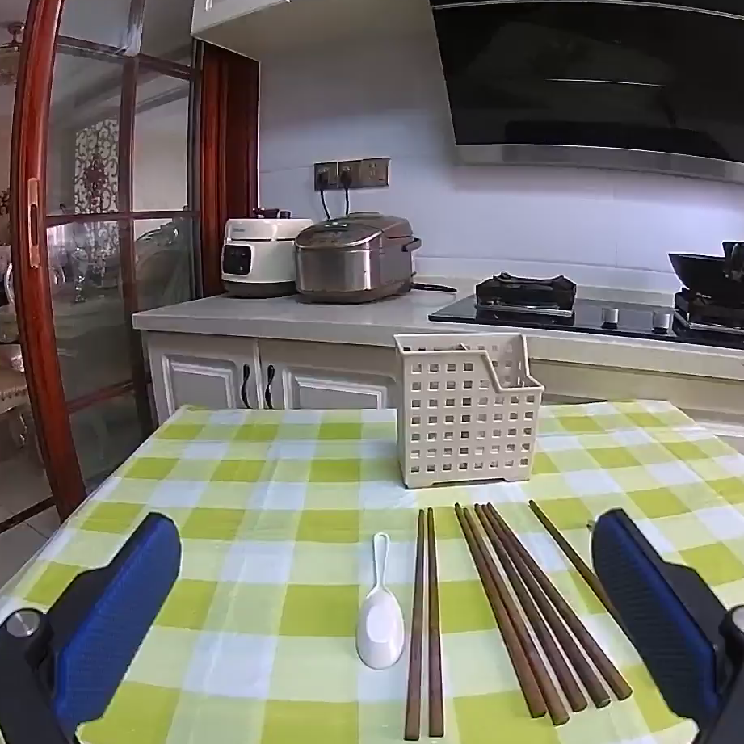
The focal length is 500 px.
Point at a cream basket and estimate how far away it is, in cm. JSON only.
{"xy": [466, 424], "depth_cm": 49.7}
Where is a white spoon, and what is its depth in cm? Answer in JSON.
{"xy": [379, 622], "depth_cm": 30.3}
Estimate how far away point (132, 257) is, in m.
1.327
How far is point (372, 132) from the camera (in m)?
1.410
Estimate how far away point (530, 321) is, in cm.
91.6
